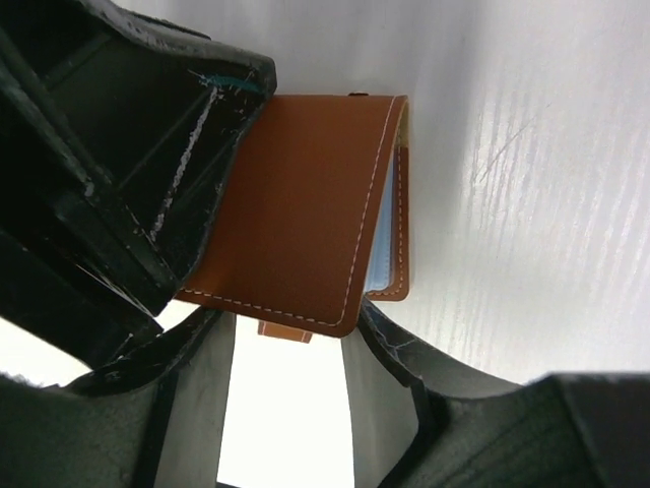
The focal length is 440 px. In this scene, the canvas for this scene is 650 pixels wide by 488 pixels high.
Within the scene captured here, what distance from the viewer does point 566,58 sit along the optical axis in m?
0.135

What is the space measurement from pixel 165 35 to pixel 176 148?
0.026 meters

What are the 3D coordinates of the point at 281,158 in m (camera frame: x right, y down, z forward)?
(-0.013, -0.024, 0.124)

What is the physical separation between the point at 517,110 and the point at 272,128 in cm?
7.7

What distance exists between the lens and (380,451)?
0.072m

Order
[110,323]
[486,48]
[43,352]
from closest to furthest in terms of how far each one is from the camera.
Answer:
[110,323]
[486,48]
[43,352]

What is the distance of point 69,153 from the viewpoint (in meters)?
0.062

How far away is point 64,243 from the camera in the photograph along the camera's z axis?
0.074 meters

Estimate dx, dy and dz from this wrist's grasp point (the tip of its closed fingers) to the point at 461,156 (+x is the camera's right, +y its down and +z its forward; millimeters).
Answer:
(59, -47, 1)

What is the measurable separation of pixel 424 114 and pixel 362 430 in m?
0.102

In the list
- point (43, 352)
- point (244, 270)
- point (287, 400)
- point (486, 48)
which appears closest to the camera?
point (244, 270)

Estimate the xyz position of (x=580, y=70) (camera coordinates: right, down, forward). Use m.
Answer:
(0.075, -0.051, 0.135)

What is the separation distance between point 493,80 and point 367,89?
3.9 centimetres

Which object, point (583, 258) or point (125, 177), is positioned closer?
point (125, 177)

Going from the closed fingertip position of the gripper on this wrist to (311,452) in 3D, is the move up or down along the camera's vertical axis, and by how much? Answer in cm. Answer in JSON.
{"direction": "down", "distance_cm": 8.4}

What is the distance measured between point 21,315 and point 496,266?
14.4 cm

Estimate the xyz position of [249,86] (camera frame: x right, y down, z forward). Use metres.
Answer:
(-0.022, -0.046, 0.127)

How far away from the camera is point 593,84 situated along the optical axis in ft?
0.446

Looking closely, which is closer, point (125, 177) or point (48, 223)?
point (48, 223)

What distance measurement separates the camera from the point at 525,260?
0.158 m

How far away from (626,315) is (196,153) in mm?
152

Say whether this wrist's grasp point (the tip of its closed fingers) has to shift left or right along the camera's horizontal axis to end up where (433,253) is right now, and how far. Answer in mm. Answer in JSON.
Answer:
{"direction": "right", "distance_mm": 53}

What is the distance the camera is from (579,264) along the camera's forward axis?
0.155m

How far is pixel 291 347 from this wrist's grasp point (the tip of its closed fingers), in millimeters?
51

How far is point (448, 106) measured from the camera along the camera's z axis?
0.476 ft

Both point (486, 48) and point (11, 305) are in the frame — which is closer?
point (11, 305)

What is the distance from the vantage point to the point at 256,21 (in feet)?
0.481
